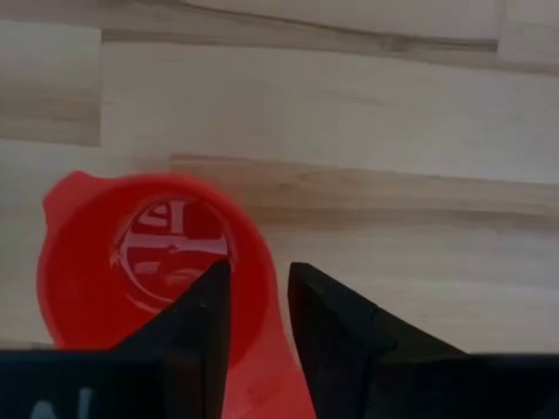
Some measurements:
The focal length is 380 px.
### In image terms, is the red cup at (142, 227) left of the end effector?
yes

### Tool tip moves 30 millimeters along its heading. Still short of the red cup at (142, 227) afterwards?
yes

